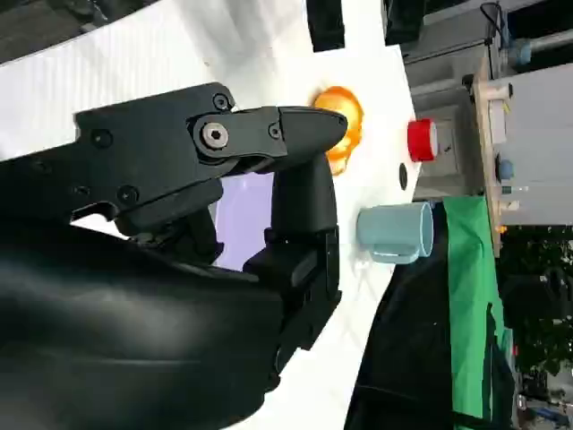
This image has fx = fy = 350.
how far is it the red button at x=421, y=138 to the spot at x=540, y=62 210.5 cm
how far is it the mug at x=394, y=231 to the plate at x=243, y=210 25.5 cm
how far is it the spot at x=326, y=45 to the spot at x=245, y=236 16.7 cm
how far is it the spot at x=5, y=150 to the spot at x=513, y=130 246.9 cm
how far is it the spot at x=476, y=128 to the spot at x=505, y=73 54.2 cm
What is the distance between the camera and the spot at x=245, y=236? 30.9 cm
